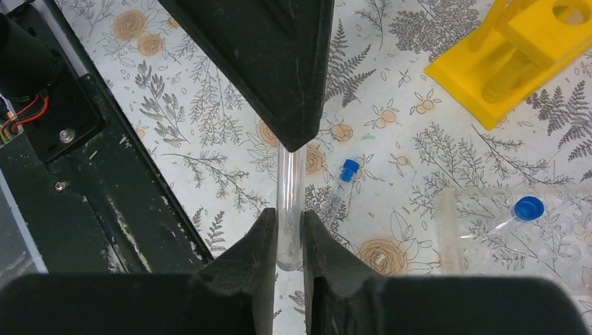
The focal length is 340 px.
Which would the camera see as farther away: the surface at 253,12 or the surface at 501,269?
The surface at 501,269
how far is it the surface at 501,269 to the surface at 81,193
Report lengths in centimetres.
36.8 centimetres
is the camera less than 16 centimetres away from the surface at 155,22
No
